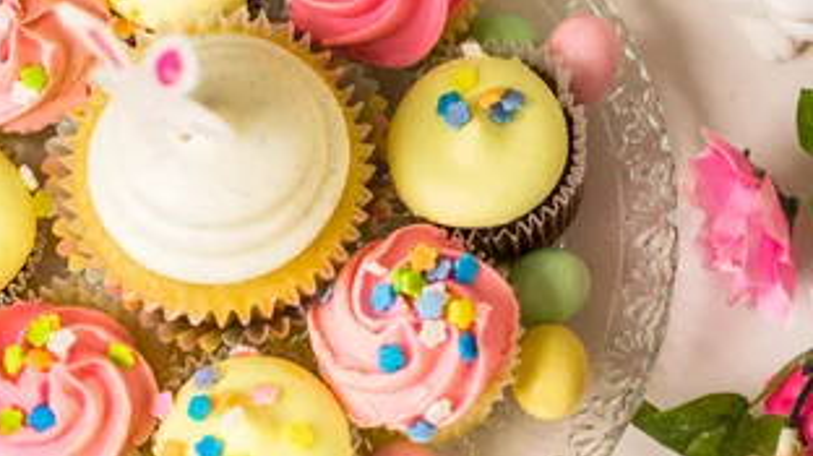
1. Straight-line distance, the cupcake with pink frosting at x=418, y=337 to pixel x=345, y=48? I need it in cm.
about 7.7 centimeters
2. Please estimate how far pixel x=811, y=228 lies from pixel x=376, y=342. I need it in cm.
about 11.4 centimeters
3. Please report the distance between the lens and the cupcake with pink frosting at x=418, y=337. I need it in cm.
about 66.2 centimeters
4. what depth is pixel x=811, y=228 at
I need it in cm.
about 71.7 centimeters
5. Estimate the distance from the camera to pixel x=345, y=48. I need it in cm.
about 70.8 centimeters
